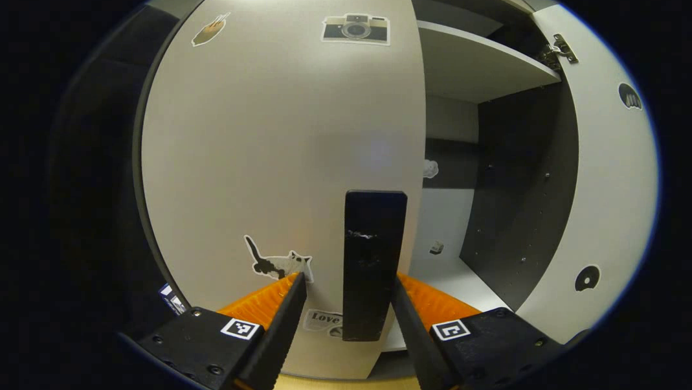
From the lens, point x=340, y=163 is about 12.5 cm away.
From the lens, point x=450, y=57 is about 19.4 cm away.
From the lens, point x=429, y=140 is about 41.5 cm away.
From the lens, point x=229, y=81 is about 11.3 cm away.
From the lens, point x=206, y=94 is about 11.5 cm away.
